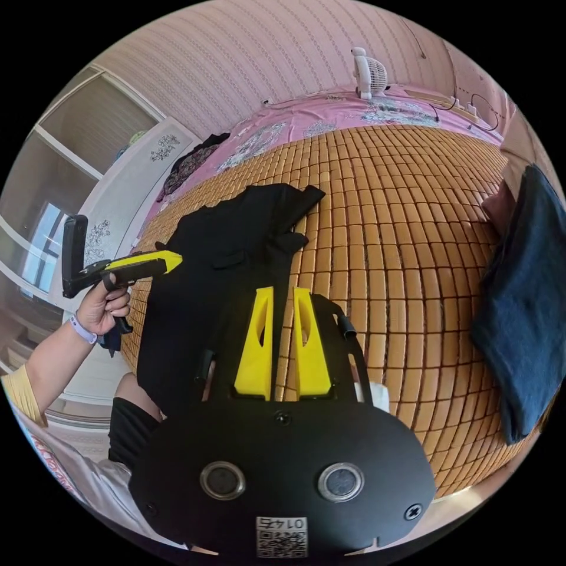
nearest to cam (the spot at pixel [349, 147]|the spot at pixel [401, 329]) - The spot at pixel [401, 329]
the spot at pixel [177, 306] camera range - 314 millimetres
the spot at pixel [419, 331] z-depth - 133 millimetres
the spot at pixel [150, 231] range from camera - 679 millimetres
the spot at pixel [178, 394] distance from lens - 240 millimetres
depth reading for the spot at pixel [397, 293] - 156 millimetres
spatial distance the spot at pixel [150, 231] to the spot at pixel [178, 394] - 836 millimetres
